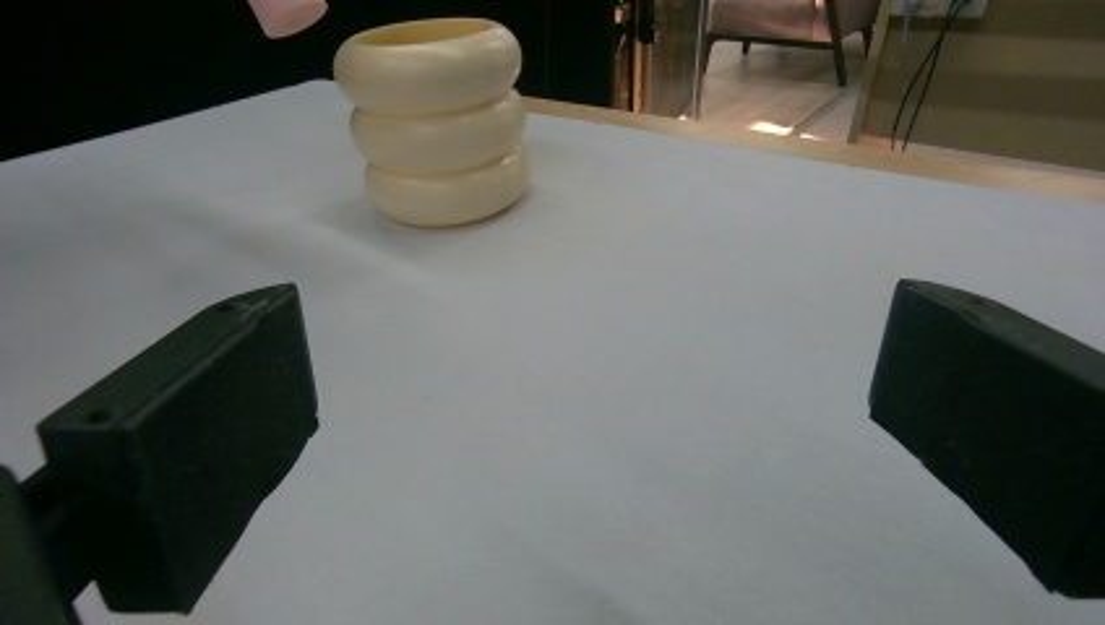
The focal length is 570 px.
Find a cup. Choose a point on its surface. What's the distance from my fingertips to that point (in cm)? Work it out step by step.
Where the fingertips would meet: at (596, 345), depth ≈ 11.2 cm
Cup: at (433, 121), depth ≈ 29.6 cm
Ahead = object depth - fingertip depth = 29.6 - 11.2 = 18.4 cm
Right of the fingertips ≈ -7.0 cm
Down from the fingertips ≈ -10.7 cm
Distance = √(ahead² + right² + down²) = √(18.4² + (-7.0)² + (-10.7)²) = 22.4 cm
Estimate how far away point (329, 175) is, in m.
0.415
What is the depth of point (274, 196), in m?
0.390
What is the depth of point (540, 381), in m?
0.220
